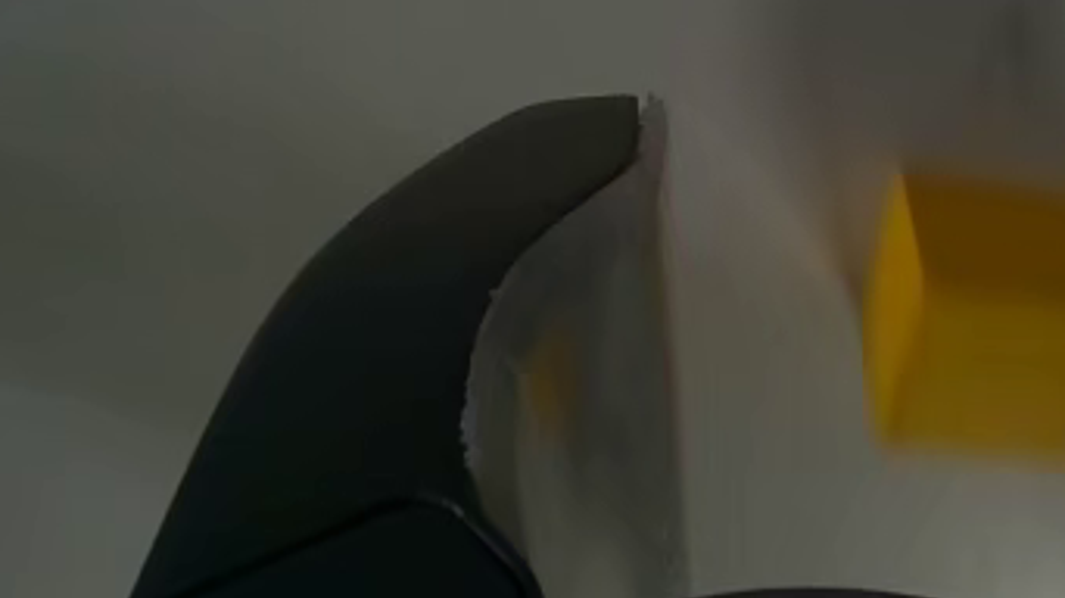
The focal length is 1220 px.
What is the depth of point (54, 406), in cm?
29.5
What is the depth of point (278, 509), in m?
0.074
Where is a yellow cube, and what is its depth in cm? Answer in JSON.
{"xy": [1007, 303], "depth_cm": 20.6}
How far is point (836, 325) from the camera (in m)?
0.266
